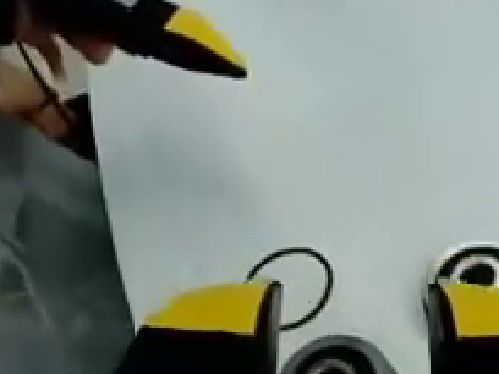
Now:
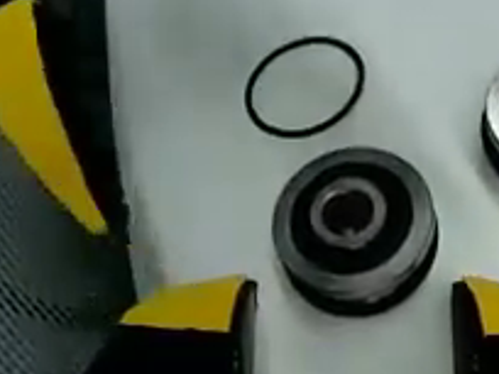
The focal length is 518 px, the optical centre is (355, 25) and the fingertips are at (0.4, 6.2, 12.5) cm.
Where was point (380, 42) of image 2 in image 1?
[342, 241]
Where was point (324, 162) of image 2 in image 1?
[308, 348]
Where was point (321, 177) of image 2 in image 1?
[308, 359]
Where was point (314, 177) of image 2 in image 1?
[302, 360]
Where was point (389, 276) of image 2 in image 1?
out of view
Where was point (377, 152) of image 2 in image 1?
[347, 337]
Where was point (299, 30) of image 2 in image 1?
[276, 242]
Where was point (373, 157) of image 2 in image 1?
[344, 341]
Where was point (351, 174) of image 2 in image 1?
[329, 356]
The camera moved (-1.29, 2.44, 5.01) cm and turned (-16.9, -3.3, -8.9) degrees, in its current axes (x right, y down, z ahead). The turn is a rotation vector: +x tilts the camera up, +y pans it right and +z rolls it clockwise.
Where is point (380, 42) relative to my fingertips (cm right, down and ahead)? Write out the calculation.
Match in image 1: (342, 241)
Lens distortion: too large to triangulate
Depth by eye: about 18.7 cm
Right of the camera = (x - centre x) * depth / focal length = (380 - 355) * 18.7 / 518 = 0.9 cm
Down from the camera = (y - centre y) * depth / focal length = (42 - 25) * 18.7 / 518 = 0.6 cm
Offset = (right, down, depth) - fingertips = (0.9, 0.6, 18.7) - (0.4, 6.2, 12.5) = (0.5, -5.6, 6.2) cm
Between the fingers? no
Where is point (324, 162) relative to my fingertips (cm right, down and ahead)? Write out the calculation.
Match in image 1: (308, 348)
Lens distortion: too large to triangulate
Depth by eye: about 13.8 cm
Right of the camera: about -0.9 cm
Down from the camera: about 3.8 cm
Offset = (right, down, depth) - fingertips = (-0.9, 3.8, 13.8) - (0.4, 6.2, 12.5) = (-1.3, -2.4, 1.3) cm
Between the fingers? no
